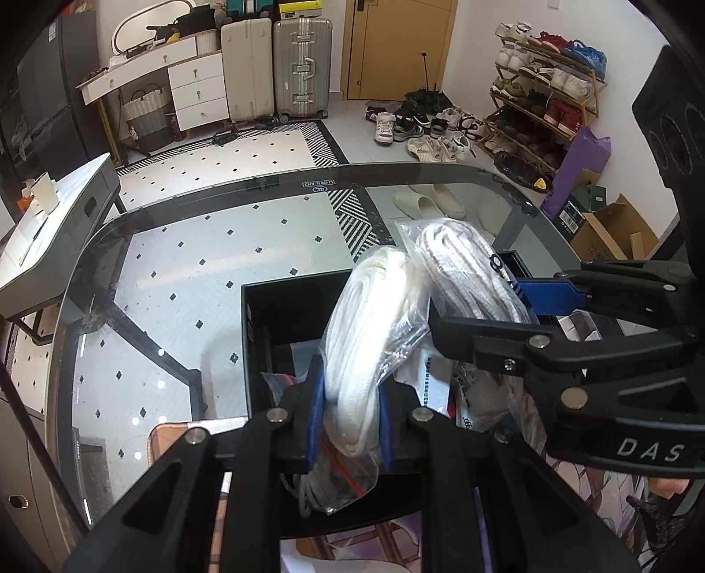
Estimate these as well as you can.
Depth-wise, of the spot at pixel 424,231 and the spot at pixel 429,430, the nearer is the spot at pixel 429,430.
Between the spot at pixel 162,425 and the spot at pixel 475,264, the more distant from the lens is the spot at pixel 162,425.
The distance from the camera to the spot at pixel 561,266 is 309mm.
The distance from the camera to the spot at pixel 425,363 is 109mm.
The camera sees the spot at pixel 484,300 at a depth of 103mm.
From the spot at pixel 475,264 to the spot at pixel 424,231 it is 27mm.
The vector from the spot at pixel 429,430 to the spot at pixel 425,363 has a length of 42mm.
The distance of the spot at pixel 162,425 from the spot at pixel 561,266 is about 493mm.
